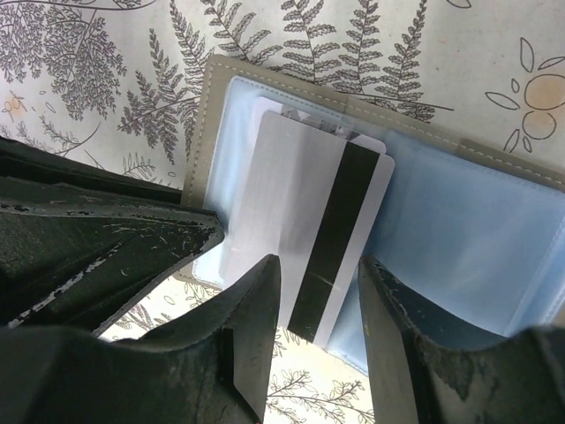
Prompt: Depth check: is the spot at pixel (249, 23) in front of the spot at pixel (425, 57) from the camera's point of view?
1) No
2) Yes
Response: 1)

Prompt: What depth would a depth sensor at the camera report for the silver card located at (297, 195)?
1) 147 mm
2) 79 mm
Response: 1)

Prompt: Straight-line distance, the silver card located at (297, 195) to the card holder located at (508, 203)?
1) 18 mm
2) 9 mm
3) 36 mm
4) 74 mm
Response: 4)

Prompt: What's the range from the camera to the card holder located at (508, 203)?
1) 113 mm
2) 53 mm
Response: 1)

